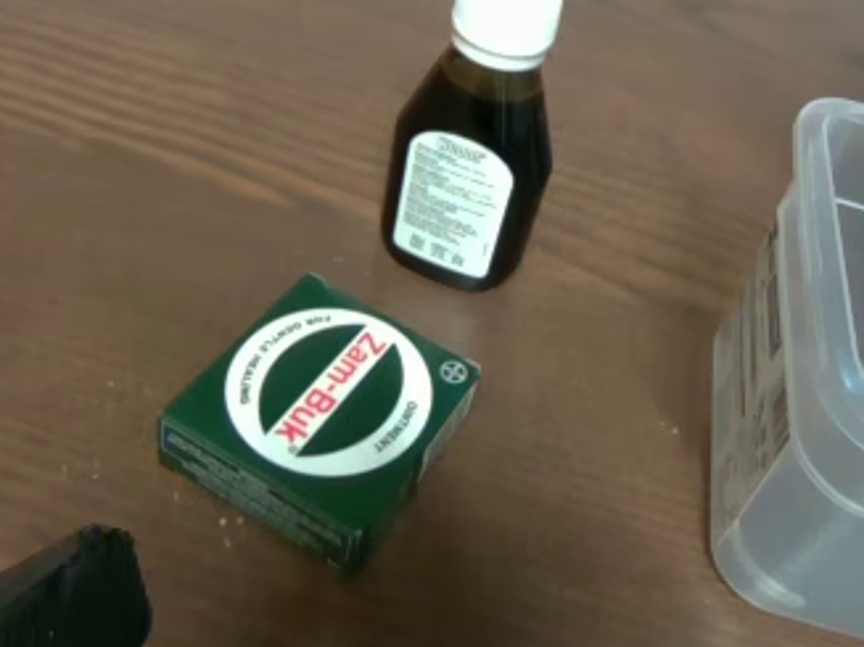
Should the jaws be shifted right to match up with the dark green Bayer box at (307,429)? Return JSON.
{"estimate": false}
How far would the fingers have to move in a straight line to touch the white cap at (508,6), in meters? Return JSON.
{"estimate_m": 0.181}
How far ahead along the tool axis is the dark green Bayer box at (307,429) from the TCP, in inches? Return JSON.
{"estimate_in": 4.5}
